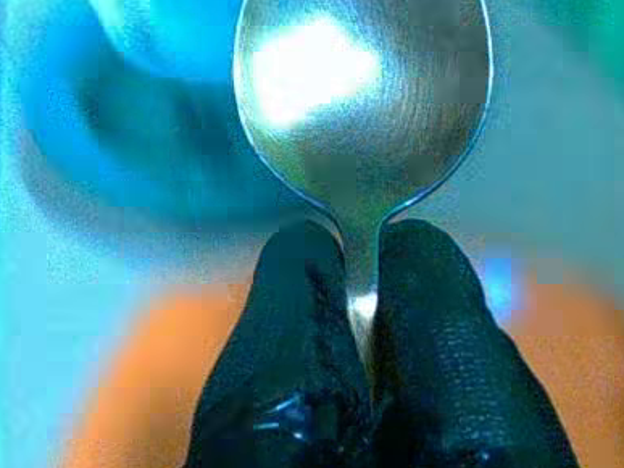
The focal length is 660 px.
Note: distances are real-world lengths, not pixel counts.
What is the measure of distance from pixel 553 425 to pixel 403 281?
0.023 meters

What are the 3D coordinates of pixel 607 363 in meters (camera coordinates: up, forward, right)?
(-0.038, 0.192, 0.086)

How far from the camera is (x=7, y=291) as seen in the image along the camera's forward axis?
26.2 centimetres

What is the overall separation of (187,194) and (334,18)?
0.170m

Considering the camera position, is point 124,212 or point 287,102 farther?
point 124,212

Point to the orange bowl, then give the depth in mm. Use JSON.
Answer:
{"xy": [113, 467], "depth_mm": 212}

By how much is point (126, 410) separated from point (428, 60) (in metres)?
0.166

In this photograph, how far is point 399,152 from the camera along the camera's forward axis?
0.109 metres

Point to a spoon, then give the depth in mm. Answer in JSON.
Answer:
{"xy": [360, 62], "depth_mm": 111}

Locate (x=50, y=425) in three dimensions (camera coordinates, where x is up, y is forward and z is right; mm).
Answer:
(-65, 225, -89)

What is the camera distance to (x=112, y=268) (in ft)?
0.849

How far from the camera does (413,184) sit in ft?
0.355

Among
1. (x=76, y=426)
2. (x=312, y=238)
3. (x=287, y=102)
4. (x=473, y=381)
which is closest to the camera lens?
(x=473, y=381)

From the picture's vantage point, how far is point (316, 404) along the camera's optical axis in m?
0.061

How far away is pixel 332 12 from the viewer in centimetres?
11.1

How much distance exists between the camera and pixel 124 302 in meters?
0.249

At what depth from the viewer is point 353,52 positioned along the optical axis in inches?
4.38

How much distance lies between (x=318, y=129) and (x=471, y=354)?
0.056m

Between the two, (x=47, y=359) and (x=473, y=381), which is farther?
(x=47, y=359)
